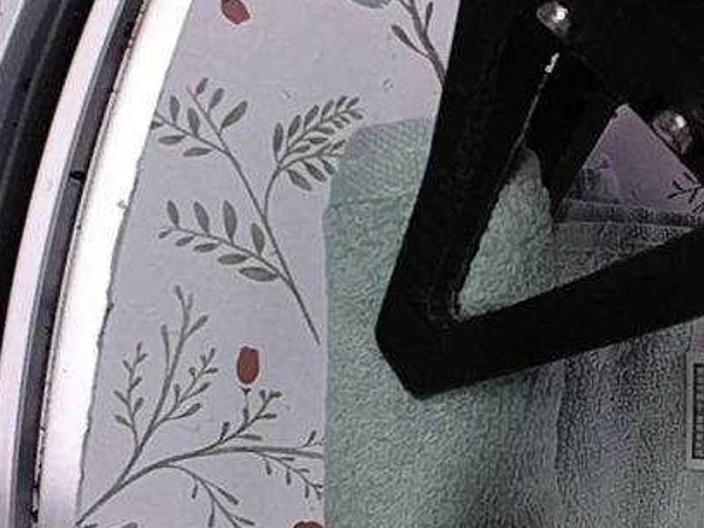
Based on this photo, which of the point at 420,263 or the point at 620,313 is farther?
the point at 420,263

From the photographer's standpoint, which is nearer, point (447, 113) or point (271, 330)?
point (447, 113)

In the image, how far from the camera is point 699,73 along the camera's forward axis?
0.052 m

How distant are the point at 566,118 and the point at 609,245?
3.7 centimetres

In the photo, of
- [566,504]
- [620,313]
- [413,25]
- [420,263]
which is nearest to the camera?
[620,313]

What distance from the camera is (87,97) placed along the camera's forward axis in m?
0.151

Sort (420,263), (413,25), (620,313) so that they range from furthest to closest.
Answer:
(413,25), (420,263), (620,313)

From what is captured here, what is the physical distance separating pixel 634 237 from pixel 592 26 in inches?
3.01

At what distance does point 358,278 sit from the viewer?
0.116 meters

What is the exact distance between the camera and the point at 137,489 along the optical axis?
13.2 centimetres

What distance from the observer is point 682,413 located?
12.7 cm

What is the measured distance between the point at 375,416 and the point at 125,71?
10.7 cm

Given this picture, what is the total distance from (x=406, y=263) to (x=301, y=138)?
5.6 cm

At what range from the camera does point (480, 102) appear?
0.079m

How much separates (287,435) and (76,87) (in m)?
0.112

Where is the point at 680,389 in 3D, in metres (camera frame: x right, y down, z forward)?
(0.081, 0.031, 0.127)

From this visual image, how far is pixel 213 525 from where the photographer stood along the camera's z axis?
0.133 meters

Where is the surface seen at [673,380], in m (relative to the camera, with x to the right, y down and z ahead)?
(0.079, 0.029, 0.127)

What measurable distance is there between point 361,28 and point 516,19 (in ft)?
0.253

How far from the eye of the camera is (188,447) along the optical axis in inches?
5.24

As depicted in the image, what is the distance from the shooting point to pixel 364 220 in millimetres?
118

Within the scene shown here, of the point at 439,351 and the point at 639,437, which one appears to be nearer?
the point at 439,351

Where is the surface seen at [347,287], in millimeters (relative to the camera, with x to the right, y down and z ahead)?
(-1, 5, 118)
